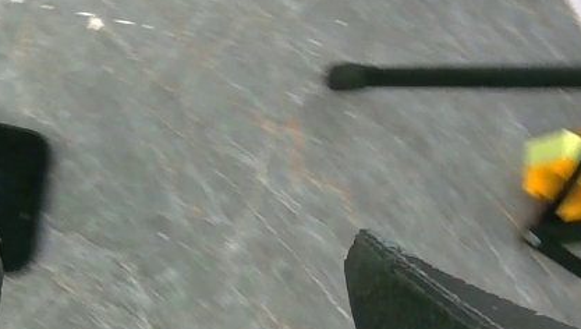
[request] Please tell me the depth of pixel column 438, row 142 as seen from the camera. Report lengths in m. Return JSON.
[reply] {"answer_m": 0.425}
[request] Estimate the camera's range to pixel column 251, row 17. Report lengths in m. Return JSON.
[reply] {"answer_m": 0.373}
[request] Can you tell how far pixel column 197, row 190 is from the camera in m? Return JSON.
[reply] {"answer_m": 0.327}
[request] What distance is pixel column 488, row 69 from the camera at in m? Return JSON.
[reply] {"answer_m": 0.332}
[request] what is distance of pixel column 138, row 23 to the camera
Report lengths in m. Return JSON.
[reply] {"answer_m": 0.332}
